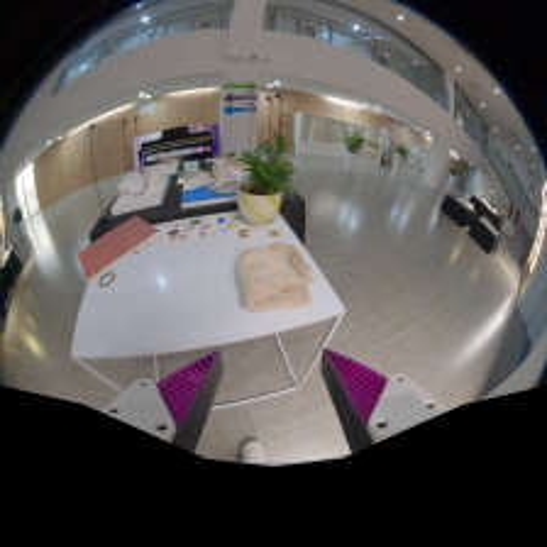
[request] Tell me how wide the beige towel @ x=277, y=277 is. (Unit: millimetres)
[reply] Maybe 192 millimetres.
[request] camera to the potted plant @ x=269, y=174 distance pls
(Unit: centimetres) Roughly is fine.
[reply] Maybe 70 centimetres.
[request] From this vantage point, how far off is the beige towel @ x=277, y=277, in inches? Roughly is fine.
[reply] Somewhere near 23 inches.
